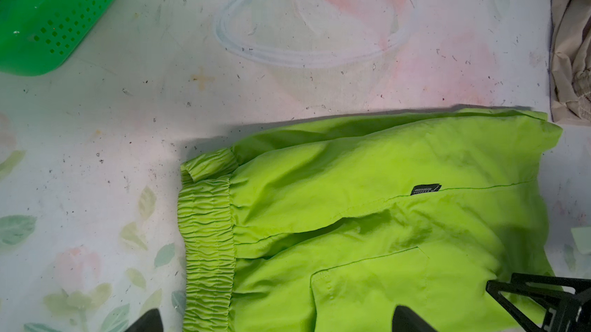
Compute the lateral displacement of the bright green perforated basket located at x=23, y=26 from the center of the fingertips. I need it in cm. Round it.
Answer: 17 cm to the left
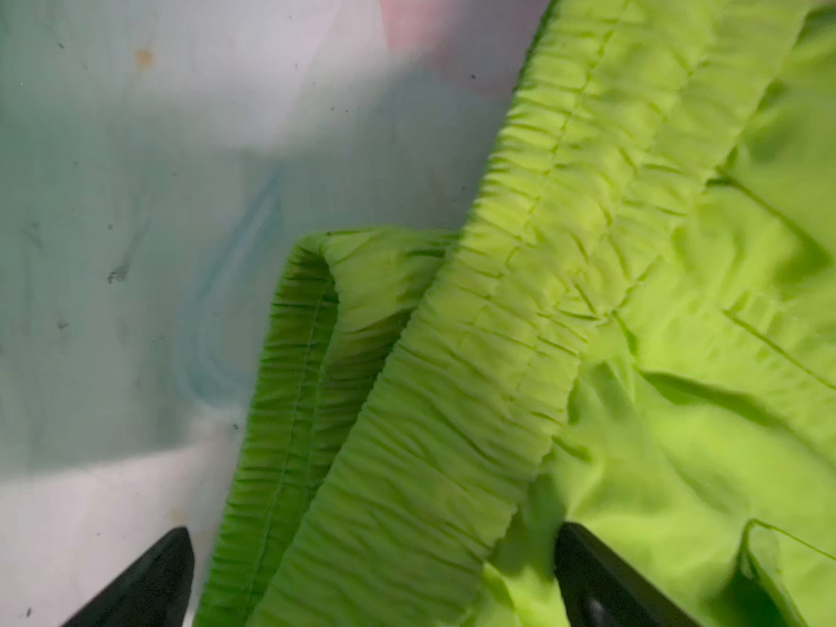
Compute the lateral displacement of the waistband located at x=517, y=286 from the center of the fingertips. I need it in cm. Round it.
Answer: 3 cm to the right
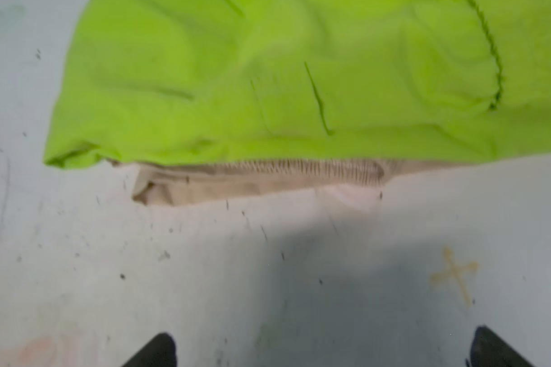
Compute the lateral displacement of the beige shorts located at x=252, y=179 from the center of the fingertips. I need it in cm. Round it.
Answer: 3 cm to the left
